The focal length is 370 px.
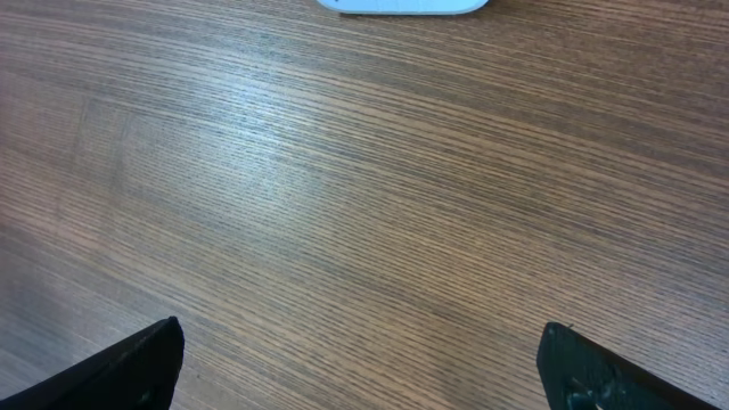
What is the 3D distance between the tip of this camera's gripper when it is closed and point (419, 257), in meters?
0.094

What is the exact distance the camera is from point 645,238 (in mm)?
160

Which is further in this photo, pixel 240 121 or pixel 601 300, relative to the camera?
pixel 240 121

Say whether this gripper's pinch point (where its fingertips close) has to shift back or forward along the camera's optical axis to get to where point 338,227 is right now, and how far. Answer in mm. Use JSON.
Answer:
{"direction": "forward", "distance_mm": 100}

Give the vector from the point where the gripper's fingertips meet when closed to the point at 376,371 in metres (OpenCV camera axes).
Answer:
(0.008, 0.051, 0.093)

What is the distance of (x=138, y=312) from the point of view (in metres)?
0.225

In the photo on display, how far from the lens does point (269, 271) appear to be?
0.204 meters

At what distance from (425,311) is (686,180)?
0.418ft

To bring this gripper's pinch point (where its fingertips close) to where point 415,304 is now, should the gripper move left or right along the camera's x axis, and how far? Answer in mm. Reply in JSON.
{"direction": "right", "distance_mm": 27}

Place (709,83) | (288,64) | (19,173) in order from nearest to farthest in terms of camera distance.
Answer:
(709,83)
(288,64)
(19,173)

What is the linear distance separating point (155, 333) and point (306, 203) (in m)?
0.121

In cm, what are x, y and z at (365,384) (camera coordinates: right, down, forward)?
(0.2, 9.2, 18.9)

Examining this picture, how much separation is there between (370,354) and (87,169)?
0.214m

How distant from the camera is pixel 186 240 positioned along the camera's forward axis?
0.217 m

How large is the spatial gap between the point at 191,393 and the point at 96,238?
115 millimetres

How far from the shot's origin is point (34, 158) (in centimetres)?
24.9

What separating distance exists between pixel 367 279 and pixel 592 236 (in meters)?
0.107

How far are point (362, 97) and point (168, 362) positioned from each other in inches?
5.86

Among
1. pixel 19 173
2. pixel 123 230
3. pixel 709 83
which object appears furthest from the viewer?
pixel 19 173

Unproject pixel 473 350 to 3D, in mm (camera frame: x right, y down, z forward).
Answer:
(54, 70, 176)

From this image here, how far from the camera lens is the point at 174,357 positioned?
92 mm

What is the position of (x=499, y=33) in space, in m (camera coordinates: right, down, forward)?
(0.067, -0.082, 0.177)

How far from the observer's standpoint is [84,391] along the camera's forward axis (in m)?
0.062

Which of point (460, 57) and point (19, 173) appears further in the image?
point (19, 173)

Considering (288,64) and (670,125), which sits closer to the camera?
(670,125)

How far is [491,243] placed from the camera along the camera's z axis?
6.92 inches

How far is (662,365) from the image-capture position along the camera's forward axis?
15.7 centimetres
